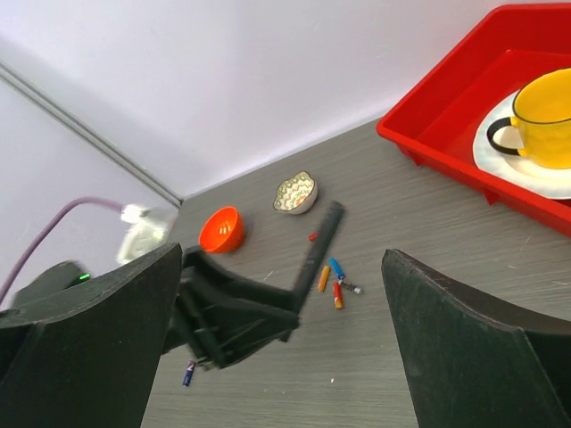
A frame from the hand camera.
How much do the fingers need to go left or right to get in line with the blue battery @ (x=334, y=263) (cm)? right 7.8 centimeters
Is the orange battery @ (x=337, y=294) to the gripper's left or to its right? right
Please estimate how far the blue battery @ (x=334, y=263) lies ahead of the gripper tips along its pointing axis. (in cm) 21.8 centimeters
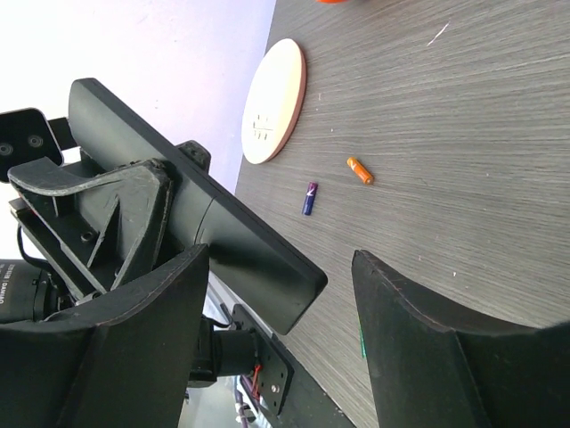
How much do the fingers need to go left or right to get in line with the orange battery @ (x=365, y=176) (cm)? right 8.3 centimeters
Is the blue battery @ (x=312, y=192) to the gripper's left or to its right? right
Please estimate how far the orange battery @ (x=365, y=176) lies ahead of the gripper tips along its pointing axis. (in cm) 17.7 centimeters
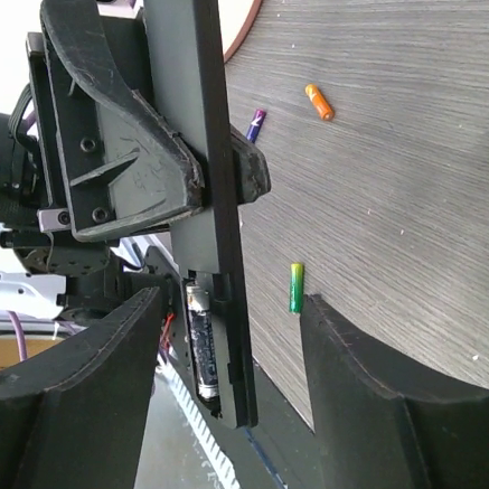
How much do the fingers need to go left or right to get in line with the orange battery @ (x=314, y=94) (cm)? right 6.9 centimeters
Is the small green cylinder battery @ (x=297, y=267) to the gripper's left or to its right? right
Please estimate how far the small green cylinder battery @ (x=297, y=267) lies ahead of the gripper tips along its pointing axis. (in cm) 14.6 centimeters
